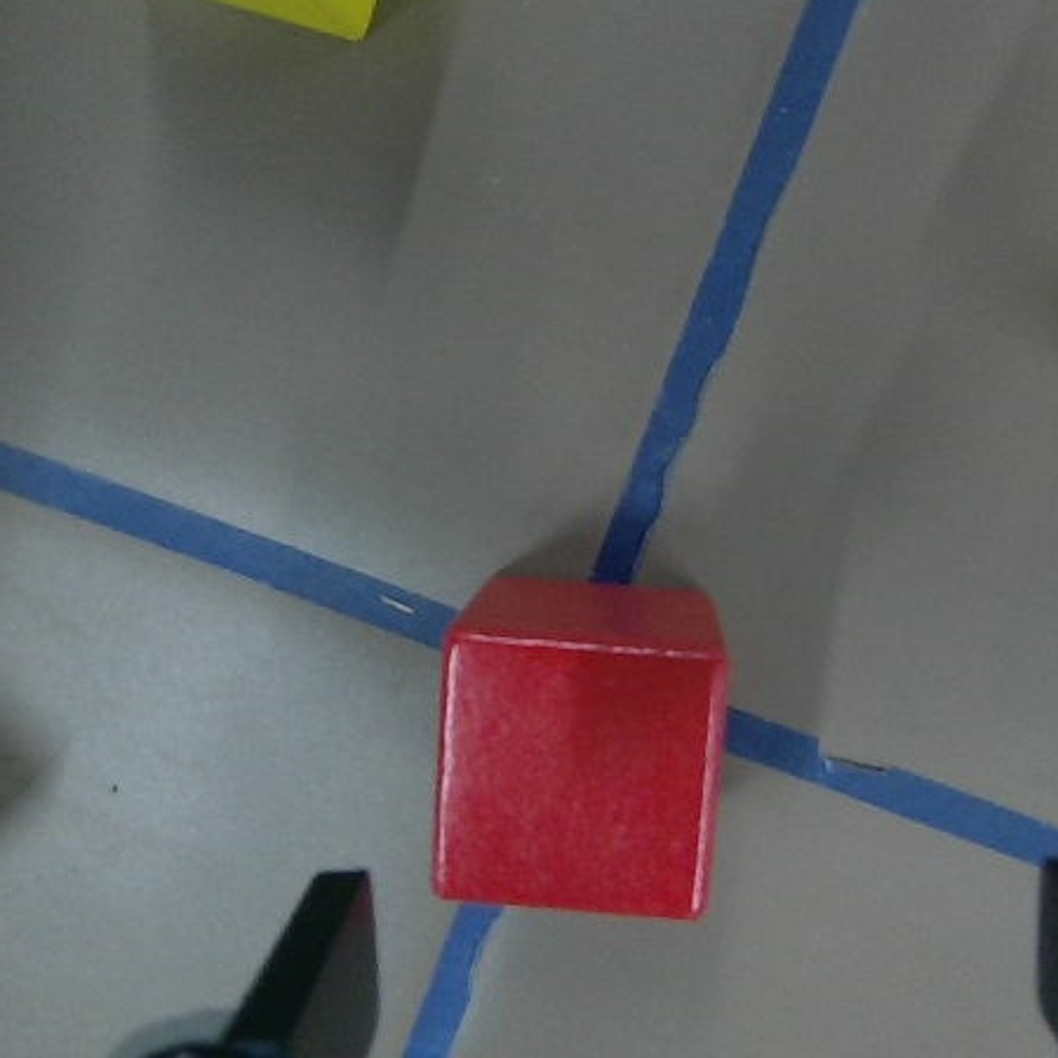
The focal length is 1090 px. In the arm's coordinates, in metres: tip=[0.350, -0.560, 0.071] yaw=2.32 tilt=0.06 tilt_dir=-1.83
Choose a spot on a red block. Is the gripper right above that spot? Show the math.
Red block: at (584, 692)
Going straight down, the gripper lands at: (692, 817)
Gap right in the image: about -0.018 m
Gap up in the image: about 0.022 m
Image right, in the arm's axes = (cos(yaw), sin(yaw)) = (cos(2.32), sin(2.32)) = (-0.681, 0.732)
Image up, in the arm's axes = (-sin(yaw), cos(yaw)) = (-0.732, -0.681)
Move = gap right * image right + gap up * image up = -0.018 * (-0.681, 0.732) + 0.022 * (-0.732, -0.681) = (-0.004, -0.028) m
Target = tip + move = (0.350, -0.560) + (-0.004, -0.028) = (0.346, -0.588) m
Length of the move = sqrt((-0.004)^2 + (-0.028)^2) = 0.028 m
Lined up (within 0.02 m)? 0.028 >= 0.02, so no
